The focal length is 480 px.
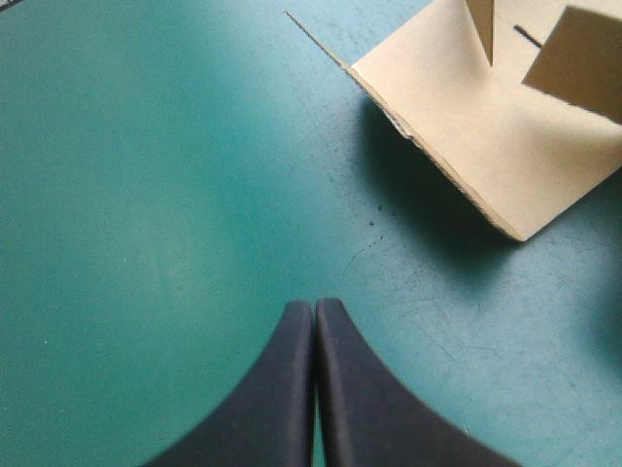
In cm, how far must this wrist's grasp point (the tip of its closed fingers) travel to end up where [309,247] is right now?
23.6

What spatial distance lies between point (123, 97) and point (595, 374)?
44.2 cm

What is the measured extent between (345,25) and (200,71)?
142 mm

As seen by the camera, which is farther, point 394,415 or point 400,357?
point 400,357

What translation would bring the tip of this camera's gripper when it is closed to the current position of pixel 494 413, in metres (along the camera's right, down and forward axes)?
(0.107, 0.088, 0.163)

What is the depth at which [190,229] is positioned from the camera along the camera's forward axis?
0.39 m

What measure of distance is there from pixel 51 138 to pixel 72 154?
0.04m

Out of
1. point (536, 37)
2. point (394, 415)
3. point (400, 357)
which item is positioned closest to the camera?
point (394, 415)

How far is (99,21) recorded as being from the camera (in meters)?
0.53

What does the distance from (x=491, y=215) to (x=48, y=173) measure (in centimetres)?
39.0

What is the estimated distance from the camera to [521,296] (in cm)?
30.5

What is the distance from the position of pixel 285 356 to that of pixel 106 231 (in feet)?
1.19

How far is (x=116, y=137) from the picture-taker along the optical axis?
0.45 meters

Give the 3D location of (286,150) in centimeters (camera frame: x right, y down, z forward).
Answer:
(-1.7, -4.9, 39.7)

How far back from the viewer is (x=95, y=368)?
36.1 cm

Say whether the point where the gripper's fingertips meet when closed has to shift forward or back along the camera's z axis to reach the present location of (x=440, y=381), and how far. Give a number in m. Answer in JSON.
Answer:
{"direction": "forward", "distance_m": 0.177}

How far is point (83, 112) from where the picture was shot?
0.47 meters

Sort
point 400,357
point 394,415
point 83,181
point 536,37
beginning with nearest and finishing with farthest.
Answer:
point 394,415 < point 400,357 < point 536,37 < point 83,181

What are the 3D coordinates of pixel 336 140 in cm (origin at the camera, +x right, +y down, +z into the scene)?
(2.4, -5.6, 38.8)

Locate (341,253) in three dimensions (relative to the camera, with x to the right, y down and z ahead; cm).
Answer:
(2.5, 3.2, 34.8)

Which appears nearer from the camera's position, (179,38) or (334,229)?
(334,229)

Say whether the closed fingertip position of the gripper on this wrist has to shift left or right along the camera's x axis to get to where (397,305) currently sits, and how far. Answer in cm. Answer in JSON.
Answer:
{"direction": "right", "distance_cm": 5.9}

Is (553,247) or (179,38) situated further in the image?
(179,38)

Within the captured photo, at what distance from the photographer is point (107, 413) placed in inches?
13.55

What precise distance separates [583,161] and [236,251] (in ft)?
0.83

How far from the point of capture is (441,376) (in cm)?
29.8

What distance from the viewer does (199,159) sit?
0.42 meters
